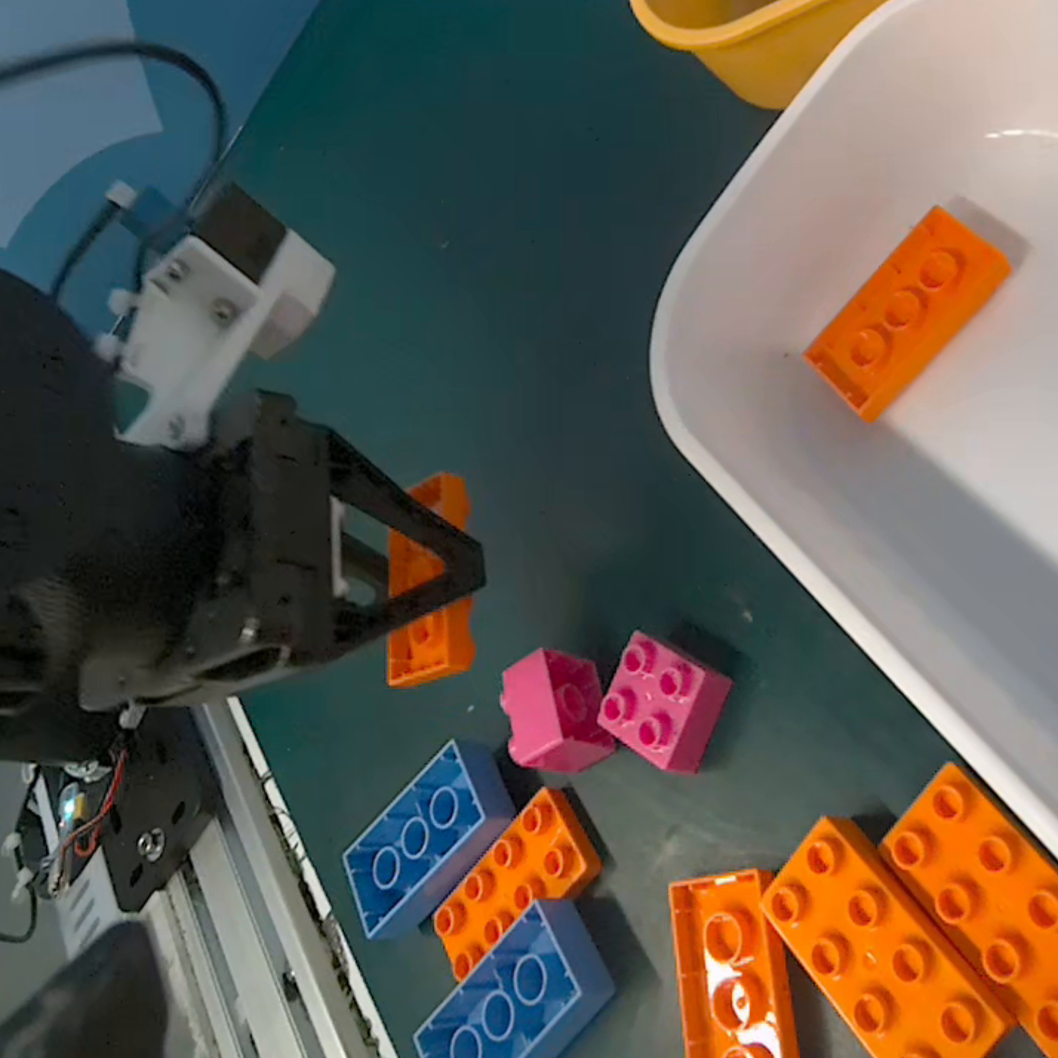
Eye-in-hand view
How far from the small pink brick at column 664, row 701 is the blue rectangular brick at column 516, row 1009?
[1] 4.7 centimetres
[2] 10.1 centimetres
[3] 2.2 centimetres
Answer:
2
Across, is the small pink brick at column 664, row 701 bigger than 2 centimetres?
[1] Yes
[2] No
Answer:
1
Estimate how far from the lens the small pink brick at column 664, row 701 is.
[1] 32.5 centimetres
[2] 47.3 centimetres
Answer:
1
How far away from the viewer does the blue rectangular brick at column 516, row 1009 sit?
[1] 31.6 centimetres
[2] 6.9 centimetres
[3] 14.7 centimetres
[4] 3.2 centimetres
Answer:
1
